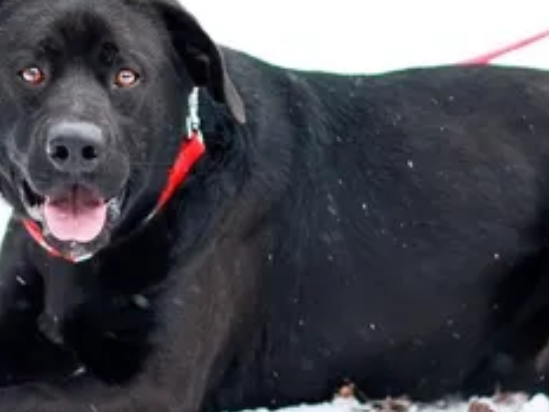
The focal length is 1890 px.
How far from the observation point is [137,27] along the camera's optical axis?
471 cm

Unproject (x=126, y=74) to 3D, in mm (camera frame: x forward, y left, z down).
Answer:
(4645, 366, -325)

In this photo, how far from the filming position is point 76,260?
183 inches

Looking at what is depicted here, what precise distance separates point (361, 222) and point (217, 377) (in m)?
0.58

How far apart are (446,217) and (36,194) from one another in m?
1.17

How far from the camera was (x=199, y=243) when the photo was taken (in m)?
4.84

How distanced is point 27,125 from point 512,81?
1536 millimetres

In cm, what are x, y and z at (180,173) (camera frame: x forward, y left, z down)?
(480, 24, -8)

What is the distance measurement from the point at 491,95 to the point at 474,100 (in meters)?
0.05

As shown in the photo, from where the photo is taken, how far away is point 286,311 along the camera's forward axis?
5.05m

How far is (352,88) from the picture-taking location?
531 centimetres

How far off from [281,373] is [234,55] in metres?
0.87

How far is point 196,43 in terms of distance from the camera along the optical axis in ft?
15.6

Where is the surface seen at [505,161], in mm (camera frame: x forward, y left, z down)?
(5222, -639, -124)

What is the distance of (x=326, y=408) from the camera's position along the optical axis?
16.4 ft

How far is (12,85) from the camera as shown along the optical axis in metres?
4.65

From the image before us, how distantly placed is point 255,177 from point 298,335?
0.44 metres

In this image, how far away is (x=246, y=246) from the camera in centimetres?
496
